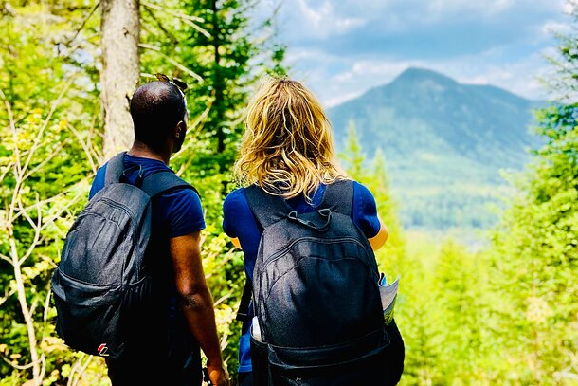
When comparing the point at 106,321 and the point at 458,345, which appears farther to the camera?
the point at 458,345

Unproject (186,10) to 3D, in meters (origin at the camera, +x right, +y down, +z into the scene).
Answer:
(-2.19, -3.88, 10.49)

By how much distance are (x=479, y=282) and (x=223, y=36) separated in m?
37.5

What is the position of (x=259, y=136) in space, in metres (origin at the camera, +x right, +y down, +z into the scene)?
(-0.13, -0.24, 2.05)

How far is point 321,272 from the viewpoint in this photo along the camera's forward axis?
171 centimetres

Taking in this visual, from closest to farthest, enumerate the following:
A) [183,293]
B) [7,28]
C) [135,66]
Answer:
[183,293] → [135,66] → [7,28]

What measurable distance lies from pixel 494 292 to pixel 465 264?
24.8 m

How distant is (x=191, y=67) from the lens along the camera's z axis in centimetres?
974

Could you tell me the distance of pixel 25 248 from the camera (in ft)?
20.9

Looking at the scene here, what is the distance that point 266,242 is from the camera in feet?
5.85

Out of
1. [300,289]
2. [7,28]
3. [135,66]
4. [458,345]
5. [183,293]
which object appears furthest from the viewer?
[458,345]

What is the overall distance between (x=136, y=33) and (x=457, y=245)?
42281 mm

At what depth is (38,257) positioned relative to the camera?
20.5 ft

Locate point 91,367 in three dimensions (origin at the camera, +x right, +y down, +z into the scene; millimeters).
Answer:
(-1820, 1609, 4481)

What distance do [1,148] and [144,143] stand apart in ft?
15.8

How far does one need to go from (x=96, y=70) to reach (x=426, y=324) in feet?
61.4

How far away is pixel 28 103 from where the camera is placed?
291 inches

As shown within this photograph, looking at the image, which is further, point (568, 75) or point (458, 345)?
point (458, 345)

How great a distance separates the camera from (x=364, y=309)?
1707 millimetres

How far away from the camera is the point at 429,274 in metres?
49.0

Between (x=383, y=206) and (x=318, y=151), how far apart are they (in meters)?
21.4

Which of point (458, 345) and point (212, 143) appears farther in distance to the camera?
point (458, 345)

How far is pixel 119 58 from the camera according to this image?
461 centimetres
